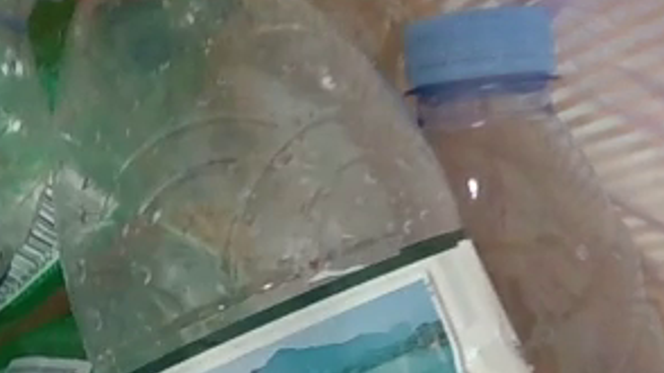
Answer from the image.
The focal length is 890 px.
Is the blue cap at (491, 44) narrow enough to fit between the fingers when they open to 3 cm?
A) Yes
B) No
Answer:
A) Yes
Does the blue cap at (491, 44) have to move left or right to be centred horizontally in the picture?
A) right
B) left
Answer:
B) left
